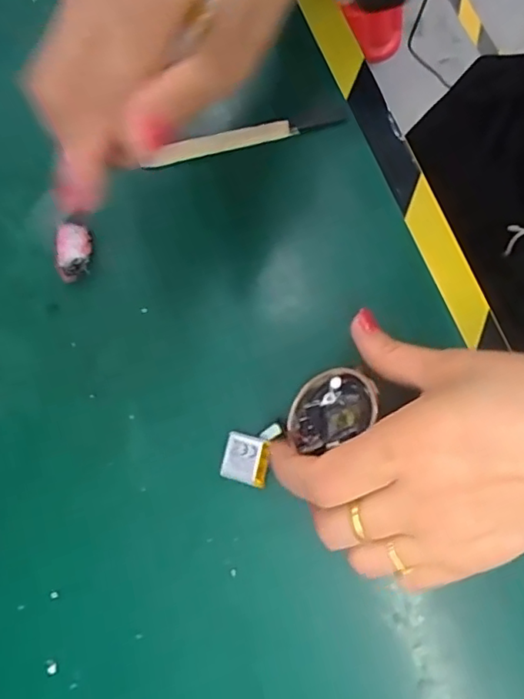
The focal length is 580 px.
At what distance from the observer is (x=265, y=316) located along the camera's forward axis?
29.8 centimetres

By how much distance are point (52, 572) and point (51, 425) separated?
2.45 inches

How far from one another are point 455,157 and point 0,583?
39.9 cm

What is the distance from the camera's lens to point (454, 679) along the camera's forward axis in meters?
0.258

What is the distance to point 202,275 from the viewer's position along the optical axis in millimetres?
292

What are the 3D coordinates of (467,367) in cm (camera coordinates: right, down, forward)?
(8.2, 0.5, 22.6)

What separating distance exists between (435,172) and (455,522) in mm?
322

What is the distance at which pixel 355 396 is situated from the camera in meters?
0.261

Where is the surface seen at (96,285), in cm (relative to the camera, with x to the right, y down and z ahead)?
(-8.0, -3.6, 29.6)

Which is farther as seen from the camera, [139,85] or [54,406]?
[54,406]

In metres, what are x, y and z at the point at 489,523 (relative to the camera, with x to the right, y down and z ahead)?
(0.084, 0.059, 0.218)

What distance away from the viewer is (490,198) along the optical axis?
0.432 m

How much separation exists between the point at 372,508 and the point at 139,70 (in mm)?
179

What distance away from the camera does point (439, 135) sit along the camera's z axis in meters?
0.445

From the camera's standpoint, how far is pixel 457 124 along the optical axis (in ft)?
1.431

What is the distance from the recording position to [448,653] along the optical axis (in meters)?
0.258

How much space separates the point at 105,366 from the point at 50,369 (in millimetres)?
27

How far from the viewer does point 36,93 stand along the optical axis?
7.93 inches

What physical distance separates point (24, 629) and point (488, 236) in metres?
0.384
